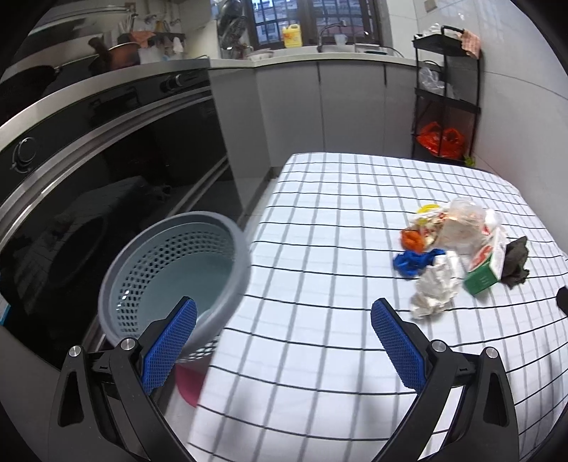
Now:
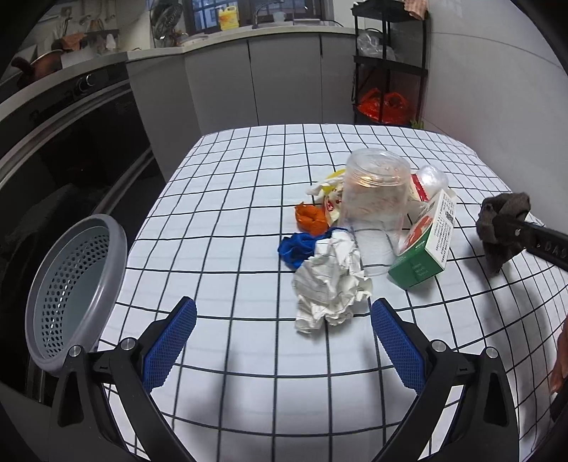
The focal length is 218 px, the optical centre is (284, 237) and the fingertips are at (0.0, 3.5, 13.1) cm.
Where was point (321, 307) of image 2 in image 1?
[433, 299]
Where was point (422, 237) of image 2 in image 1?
[487, 259]
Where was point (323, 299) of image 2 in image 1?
[437, 293]
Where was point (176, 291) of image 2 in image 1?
[313, 288]
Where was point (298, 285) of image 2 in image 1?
[422, 284]
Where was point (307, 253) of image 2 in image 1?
[417, 265]
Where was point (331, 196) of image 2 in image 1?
[428, 226]
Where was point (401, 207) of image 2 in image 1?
[472, 238]
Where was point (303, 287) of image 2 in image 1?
[424, 285]
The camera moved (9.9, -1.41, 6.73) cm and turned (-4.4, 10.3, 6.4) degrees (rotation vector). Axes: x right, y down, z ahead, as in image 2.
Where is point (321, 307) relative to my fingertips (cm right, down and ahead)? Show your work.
In image 1: (433, 299)
Lens distortion: too large to triangulate
Depth by eye ≈ 14.0 cm
Right of the camera ≈ 2.5 cm
Down from the camera ≈ 4.7 cm
Offset = (right, down, depth) − fingertips = (2.5, 4.7, 14.0) − (0.0, 3.5, 13.1) = (2.5, 1.2, 0.9) cm
Is that point where the fingertips would close? maybe
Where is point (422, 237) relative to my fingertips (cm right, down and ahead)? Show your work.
In image 1: (487, 259)
Lens distortion: noticeable, but triangulation still works here
Without the rotation = (487, 259) rotated by (4.4, -10.3, -6.4) degrees = (424, 223)
Shift in y = 223 − 237 = -14 px
Pixels from centre = 223 − 237 = -14 px
Depth = (focal length × move down − pixels from centre × move ahead) / shift = (218 × (-1.41) − (-14) × 6.73) / (-14) = (-307.38 − (-94.22)) / (-14) = -213.16 / (-14) = 15.2 cm
Right of the camera ≈ 11.3 cm
Down from the camera ≈ 0.0 cm
Offset = (right, down, depth) − fingertips = (11.3, 0.0, 15.2) − (0.0, 3.5, 13.1) = (11.3, -3.5, 2.1) cm
Is that point where the fingertips would close? no
